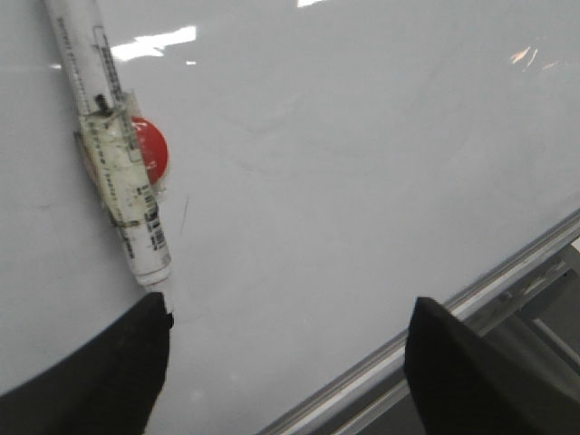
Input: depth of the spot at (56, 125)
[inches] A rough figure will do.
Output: Approx. 6 in
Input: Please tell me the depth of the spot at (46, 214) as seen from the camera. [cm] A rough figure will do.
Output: Approx. 17 cm
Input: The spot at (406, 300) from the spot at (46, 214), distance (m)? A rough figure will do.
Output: Approx. 0.20 m
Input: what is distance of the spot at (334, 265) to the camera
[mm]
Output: Approx. 238 mm
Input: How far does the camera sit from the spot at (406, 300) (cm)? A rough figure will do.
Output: Approx. 27 cm
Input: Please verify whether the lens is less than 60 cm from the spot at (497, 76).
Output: Yes
